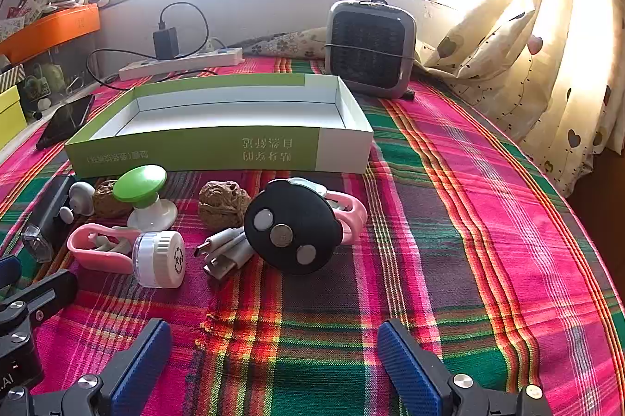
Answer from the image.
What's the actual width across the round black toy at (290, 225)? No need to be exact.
About 5 cm.
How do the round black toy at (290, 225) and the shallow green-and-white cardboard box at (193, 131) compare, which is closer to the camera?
the round black toy
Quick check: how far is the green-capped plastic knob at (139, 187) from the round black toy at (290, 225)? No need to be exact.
roughly 9 cm
